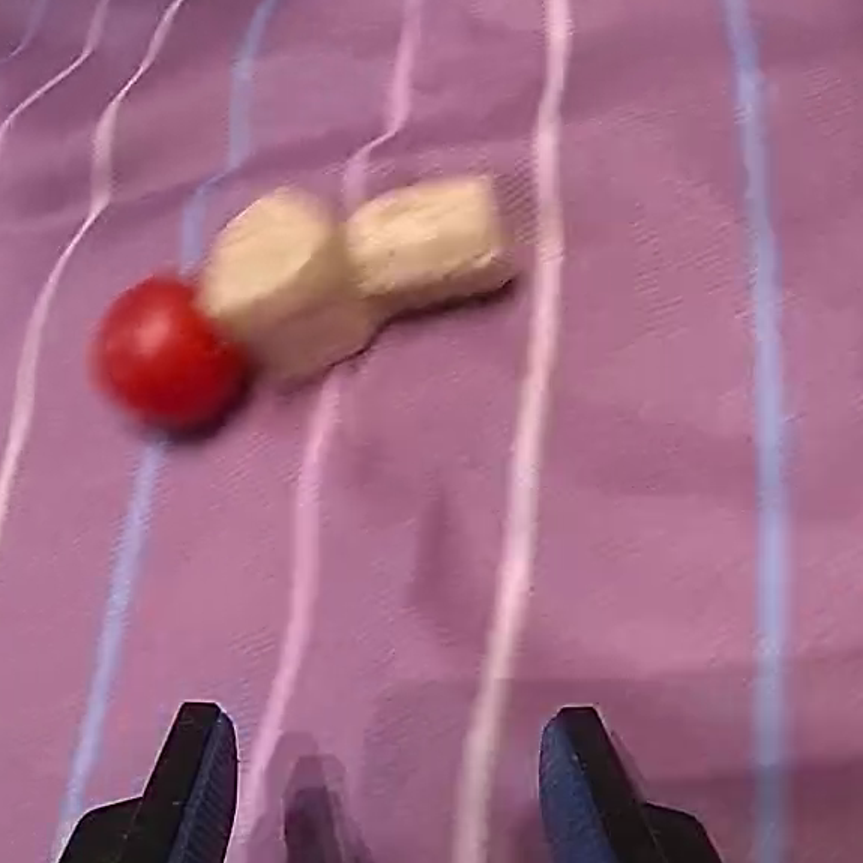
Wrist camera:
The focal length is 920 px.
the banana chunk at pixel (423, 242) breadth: 28 mm.
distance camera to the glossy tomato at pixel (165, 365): 175 mm.
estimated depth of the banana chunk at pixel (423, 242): 165 mm.
